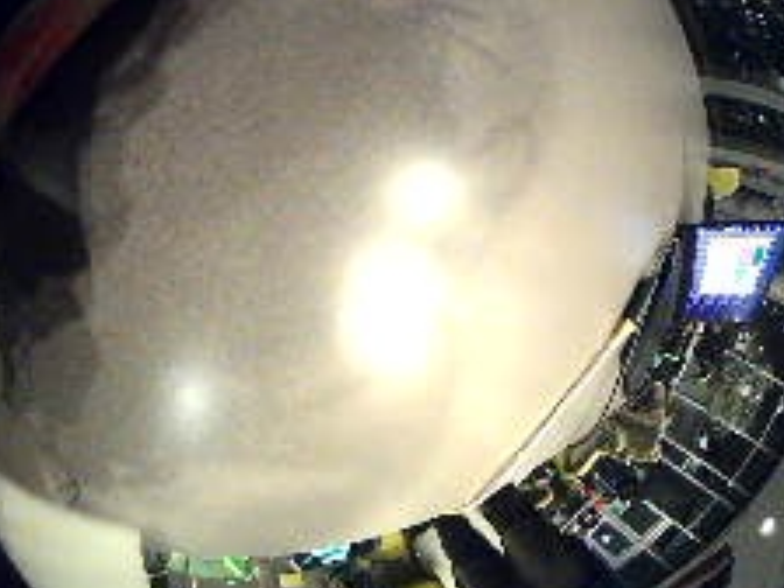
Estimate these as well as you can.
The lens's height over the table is 79 mm.
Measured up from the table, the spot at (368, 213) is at 0 mm.
